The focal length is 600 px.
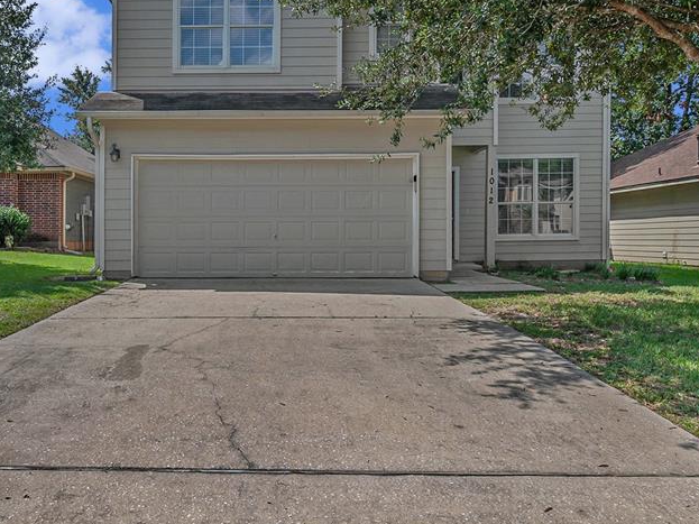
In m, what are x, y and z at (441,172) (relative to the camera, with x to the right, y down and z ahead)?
(1.63, -1.63, 11.05)

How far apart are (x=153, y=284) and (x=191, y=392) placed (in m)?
6.07

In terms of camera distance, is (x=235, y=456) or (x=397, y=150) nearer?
(x=235, y=456)

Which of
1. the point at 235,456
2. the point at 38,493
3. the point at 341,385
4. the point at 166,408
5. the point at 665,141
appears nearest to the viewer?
the point at 38,493

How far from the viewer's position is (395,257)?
1109cm

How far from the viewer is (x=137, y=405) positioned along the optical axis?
3857mm

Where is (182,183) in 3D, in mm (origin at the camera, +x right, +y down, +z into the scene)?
(-3081, -1441, 10646)

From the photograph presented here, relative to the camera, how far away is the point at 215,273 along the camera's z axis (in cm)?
1079

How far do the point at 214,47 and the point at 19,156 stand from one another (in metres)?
4.98

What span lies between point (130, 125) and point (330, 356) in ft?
23.3

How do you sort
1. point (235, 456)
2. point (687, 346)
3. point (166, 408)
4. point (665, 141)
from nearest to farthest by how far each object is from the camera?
point (235, 456) < point (166, 408) < point (687, 346) < point (665, 141)

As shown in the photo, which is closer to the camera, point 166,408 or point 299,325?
point 166,408

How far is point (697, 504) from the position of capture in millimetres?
2881

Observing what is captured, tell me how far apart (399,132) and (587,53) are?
2.73m

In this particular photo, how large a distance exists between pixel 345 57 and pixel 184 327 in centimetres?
749

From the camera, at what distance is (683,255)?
18550 mm

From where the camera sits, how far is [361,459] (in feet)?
10.5

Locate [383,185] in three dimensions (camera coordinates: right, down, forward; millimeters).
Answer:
(577, -1395, 10993)

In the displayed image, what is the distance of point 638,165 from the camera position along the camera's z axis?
2147 cm

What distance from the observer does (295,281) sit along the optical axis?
34.7 ft

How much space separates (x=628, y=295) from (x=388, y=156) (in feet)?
14.4

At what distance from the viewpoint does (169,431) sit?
136 inches

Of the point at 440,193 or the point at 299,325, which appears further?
the point at 440,193
